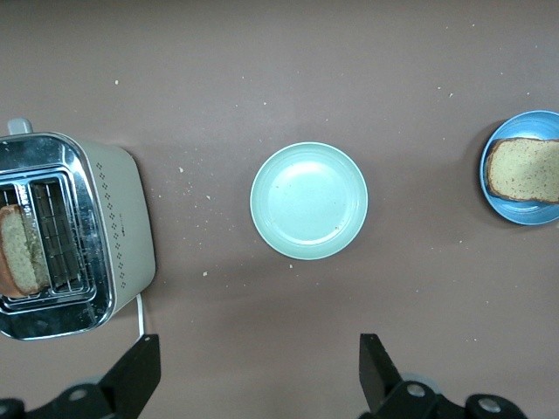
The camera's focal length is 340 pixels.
Prompt: Should a centred tool travel towards or away from the right side of the frame to grab the toaster?
Response: Away from.

Prompt: Which edge of the photo, left or right, is the toaster farther from?
Response: Right.

